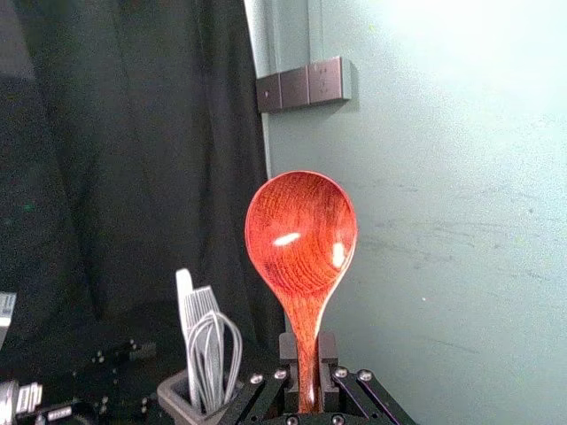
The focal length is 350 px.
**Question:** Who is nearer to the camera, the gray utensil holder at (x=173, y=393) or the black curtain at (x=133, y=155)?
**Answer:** gray utensil holder

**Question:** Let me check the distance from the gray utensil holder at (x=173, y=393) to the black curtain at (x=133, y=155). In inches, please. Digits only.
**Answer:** 25.3

